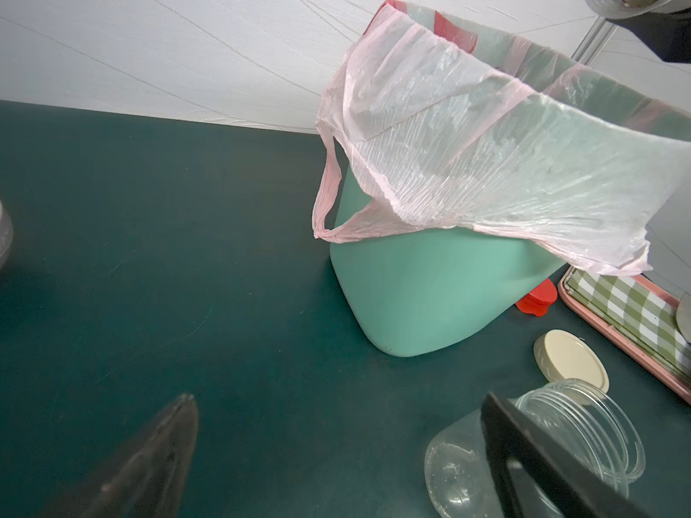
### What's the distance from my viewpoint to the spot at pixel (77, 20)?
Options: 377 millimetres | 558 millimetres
377 millimetres

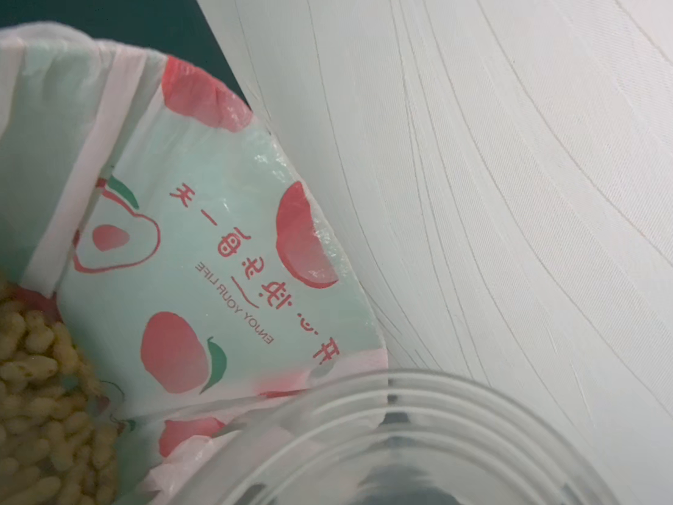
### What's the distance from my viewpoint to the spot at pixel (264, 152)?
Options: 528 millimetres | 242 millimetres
242 millimetres

